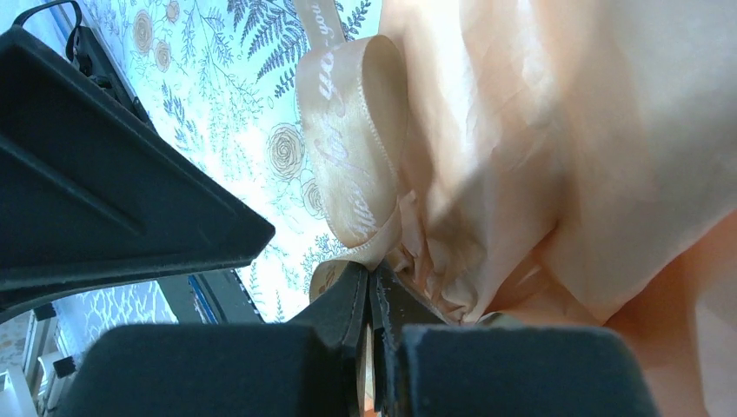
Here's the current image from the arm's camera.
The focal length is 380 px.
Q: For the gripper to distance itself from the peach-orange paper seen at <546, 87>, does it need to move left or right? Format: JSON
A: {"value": "left"}
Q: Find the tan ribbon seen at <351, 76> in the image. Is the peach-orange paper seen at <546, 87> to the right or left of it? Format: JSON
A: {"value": "right"}
